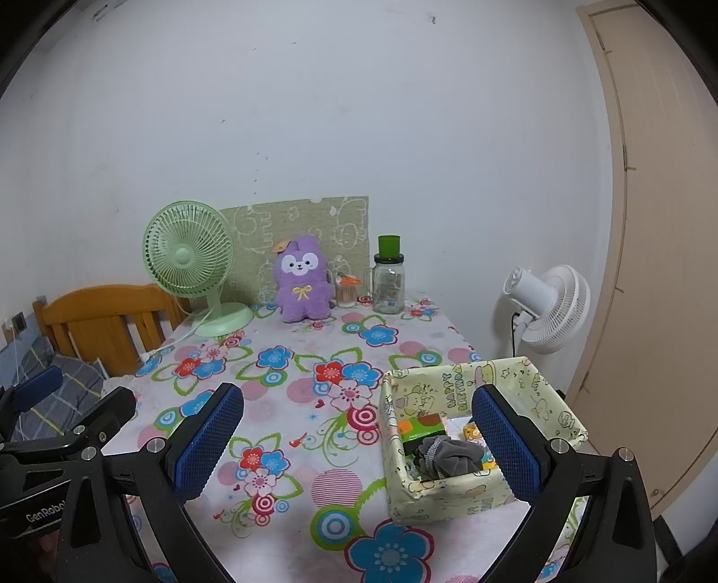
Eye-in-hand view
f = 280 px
1. What margin of depth does pixel (565,370) have over pixel (226,237)? I need it in inches. Format: JSON
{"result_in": 21.0}
2. Depth of pixel (238,167) from the viewer? I need it in inches. Format: JSON
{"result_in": 24.5}
3. depth of pixel (476,318)
I need it in inches. Format: JSON
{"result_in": 34.6}
